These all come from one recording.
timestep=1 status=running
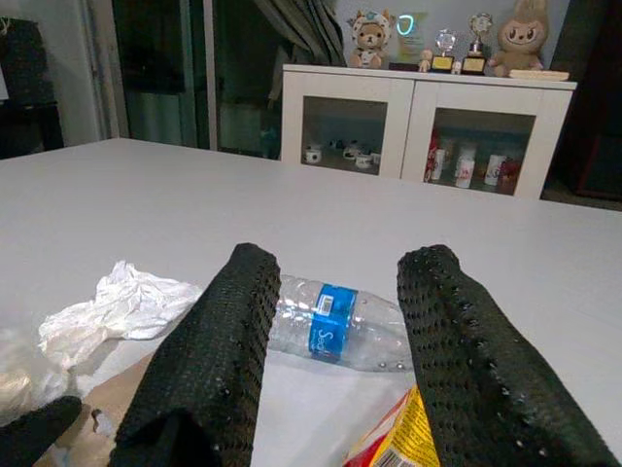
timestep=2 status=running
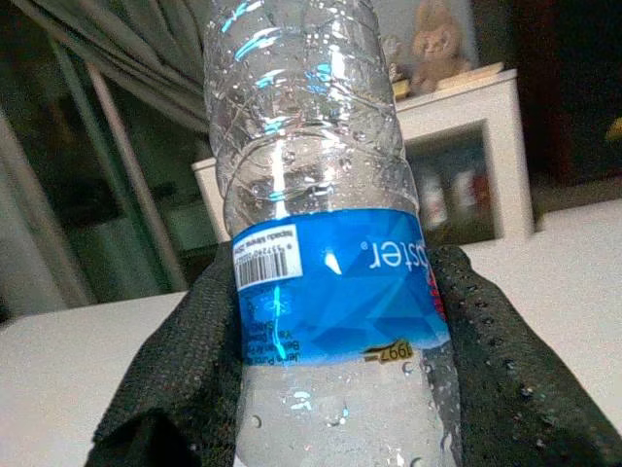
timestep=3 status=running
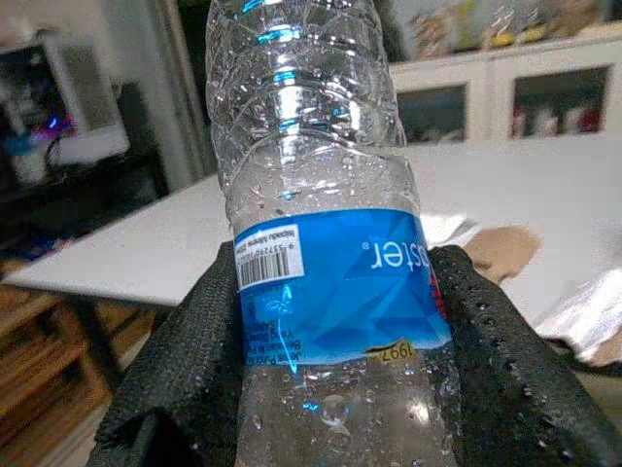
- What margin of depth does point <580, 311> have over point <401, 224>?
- Close to 26.1 centimetres.
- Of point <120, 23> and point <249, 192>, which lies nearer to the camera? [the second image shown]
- That's point <249, 192>.
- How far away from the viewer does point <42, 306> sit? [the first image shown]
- Roughly 30.1 centimetres.
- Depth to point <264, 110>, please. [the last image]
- Depth: 8.2 centimetres.
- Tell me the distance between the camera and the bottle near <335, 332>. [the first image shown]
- The bottle near <335, 332> sits about 26.0 centimetres away.
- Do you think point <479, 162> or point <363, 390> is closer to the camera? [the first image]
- Point <363, 390> is closer.
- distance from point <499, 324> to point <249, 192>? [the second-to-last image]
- Somewhere around 5.1 centimetres.
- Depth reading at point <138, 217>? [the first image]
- The depth is 48.6 centimetres.
